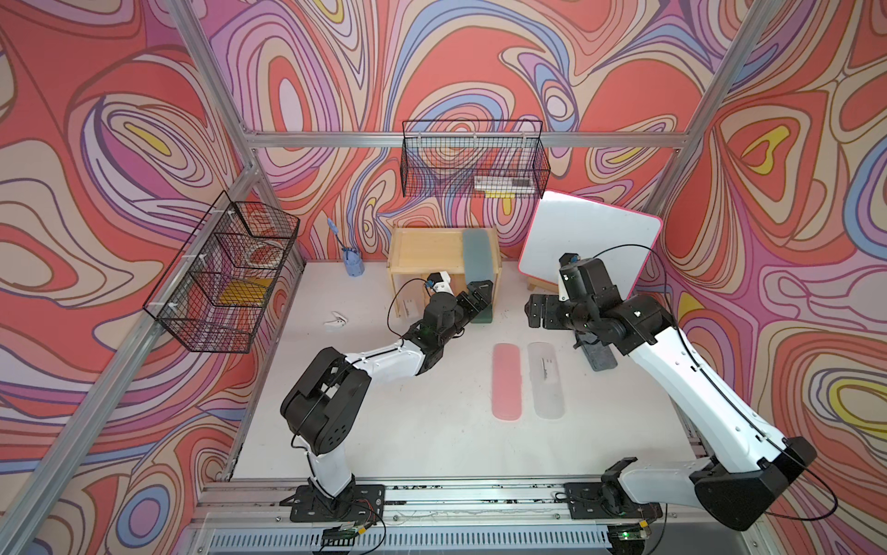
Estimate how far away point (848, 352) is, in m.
0.564
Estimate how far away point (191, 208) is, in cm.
73.9
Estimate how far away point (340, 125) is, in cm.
90.9
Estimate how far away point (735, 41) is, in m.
0.751
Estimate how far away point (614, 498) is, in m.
0.653
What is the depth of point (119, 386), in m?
0.552
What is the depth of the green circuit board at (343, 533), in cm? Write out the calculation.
Edge pixels: (322, 533), (364, 533)
True size ≈ 9.2 cm
Size in the image = 364 − 322 = 42 px
Focal length ≈ 340 px
Depth = focal length × true size ÷ size in the image = 340 × 9.2 ÷ 42 = 74.5 cm
